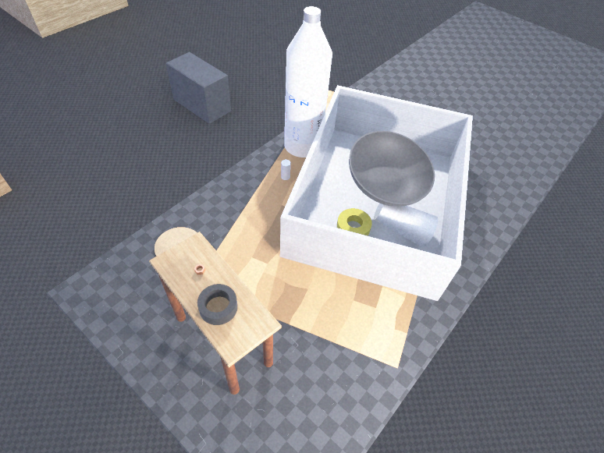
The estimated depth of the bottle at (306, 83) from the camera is 2.7 feet.
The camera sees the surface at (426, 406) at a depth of 4.8 feet.
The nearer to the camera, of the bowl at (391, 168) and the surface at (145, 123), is the bowl at (391, 168).
